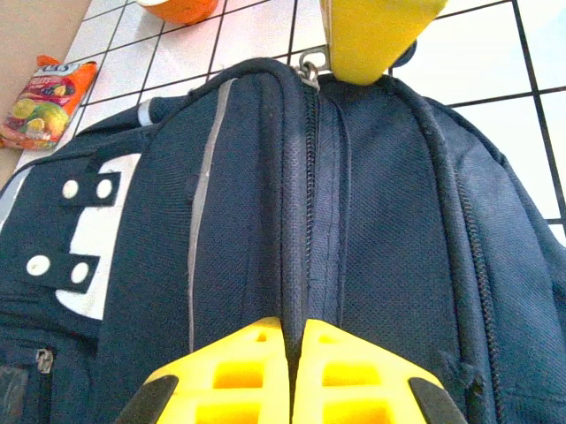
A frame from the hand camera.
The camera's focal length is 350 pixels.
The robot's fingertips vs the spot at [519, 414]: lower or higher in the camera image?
higher

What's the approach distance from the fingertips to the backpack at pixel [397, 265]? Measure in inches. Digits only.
1.0

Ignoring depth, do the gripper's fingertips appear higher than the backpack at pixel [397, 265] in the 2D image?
no

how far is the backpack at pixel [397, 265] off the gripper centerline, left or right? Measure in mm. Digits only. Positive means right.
36

